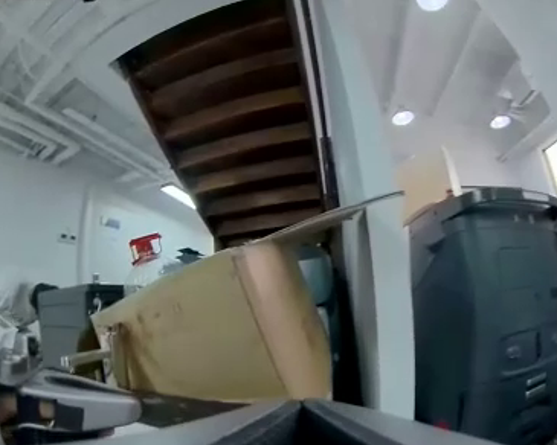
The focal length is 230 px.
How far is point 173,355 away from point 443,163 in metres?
2.15

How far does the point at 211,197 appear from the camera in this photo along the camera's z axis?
7.562 ft

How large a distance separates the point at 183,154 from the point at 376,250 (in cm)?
192.2

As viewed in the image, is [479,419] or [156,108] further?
[156,108]

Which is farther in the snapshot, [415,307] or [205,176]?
[205,176]

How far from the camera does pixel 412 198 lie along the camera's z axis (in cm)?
183.5

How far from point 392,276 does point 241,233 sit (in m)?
2.02

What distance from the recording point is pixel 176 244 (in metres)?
3.65

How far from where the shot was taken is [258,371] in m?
0.34

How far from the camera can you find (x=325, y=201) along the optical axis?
2.13 m

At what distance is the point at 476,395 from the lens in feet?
1.30

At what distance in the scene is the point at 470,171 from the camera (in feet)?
14.45

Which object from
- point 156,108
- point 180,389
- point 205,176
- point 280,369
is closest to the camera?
point 280,369

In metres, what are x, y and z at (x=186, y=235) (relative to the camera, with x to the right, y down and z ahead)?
(-1.573, 0.179, 3.902)

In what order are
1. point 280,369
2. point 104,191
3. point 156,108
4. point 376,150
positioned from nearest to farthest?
point 280,369
point 376,150
point 156,108
point 104,191

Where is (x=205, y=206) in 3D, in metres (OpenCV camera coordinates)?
(-0.729, -0.175, 2.327)

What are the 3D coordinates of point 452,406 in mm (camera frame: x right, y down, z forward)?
(554, 549, 449)

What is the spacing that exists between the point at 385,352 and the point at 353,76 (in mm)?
871

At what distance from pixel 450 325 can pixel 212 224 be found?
229.0cm

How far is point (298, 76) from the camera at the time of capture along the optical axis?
1577 millimetres

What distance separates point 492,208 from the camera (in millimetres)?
538

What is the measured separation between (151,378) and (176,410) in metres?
0.13

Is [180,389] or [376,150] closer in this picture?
[180,389]
